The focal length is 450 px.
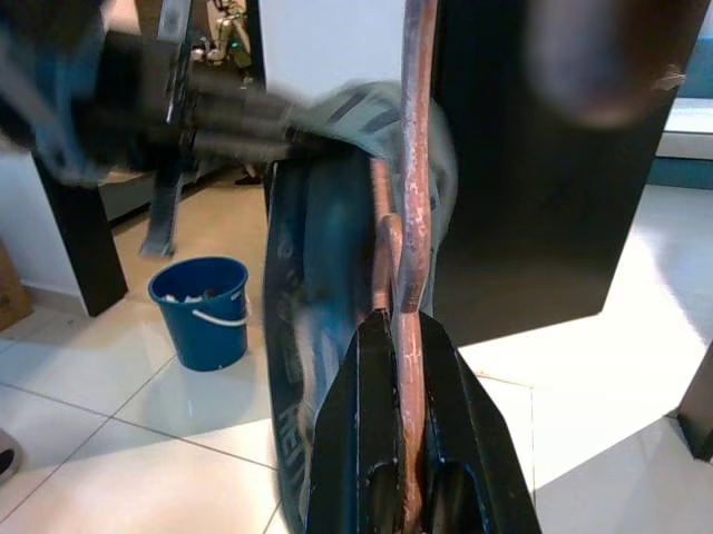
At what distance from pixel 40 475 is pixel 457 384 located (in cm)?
129.8

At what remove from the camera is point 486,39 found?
0.91 metres

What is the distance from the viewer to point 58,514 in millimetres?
955

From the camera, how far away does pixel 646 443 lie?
1.05 m

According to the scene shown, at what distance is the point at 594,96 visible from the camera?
104.3 cm

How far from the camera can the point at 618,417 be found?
1.10m

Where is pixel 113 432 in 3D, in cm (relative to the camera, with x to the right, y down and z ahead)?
(-61.3, 43.0, 112.2)

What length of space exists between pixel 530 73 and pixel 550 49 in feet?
0.20

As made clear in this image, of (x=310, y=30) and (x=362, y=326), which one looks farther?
(x=310, y=30)

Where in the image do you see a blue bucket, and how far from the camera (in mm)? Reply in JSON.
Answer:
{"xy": [206, 312], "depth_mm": 1179}

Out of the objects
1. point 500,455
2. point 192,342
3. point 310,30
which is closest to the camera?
point 500,455

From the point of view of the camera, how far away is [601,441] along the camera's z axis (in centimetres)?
105.6

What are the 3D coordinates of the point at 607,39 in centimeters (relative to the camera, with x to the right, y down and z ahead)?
(55.4, -49.1, 98.7)

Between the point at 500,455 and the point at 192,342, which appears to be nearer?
the point at 500,455

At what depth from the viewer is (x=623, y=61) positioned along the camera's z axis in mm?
1025

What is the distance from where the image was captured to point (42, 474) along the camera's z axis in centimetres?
103.1

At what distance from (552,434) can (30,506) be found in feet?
3.89

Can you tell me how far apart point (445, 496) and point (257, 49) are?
1.03 metres
